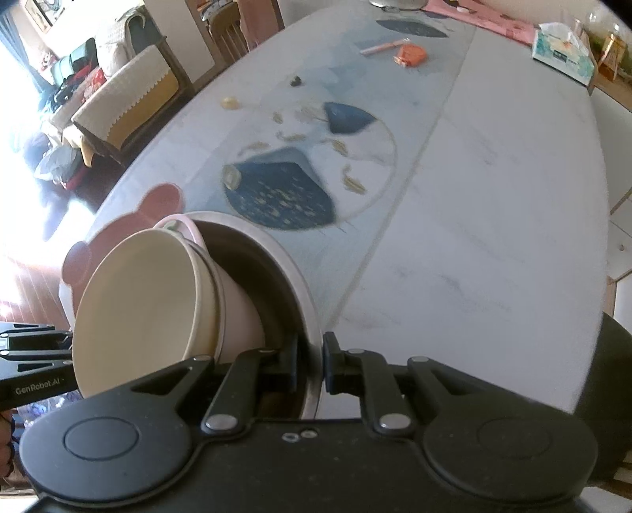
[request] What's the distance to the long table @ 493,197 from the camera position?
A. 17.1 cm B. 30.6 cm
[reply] B.
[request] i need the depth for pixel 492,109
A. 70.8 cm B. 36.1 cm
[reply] B.
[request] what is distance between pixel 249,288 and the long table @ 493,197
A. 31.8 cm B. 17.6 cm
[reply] A.
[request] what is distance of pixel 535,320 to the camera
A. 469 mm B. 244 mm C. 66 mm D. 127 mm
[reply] B.
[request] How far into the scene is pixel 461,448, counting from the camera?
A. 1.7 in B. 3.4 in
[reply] A.
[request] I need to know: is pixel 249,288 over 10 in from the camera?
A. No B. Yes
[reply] A.
